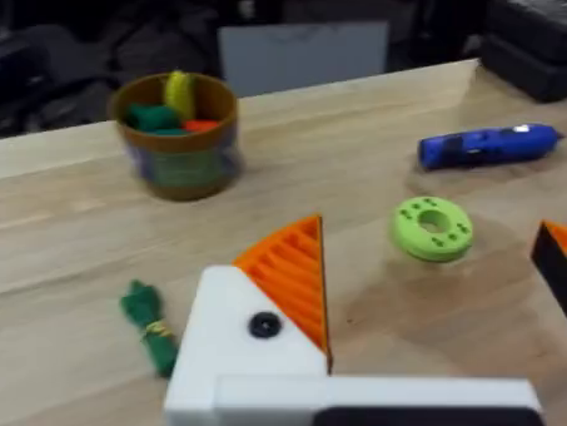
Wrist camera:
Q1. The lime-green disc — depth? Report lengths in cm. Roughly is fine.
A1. ~53 cm

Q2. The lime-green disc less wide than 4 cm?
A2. no

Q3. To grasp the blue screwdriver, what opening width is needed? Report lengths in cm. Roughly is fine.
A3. ~5 cm

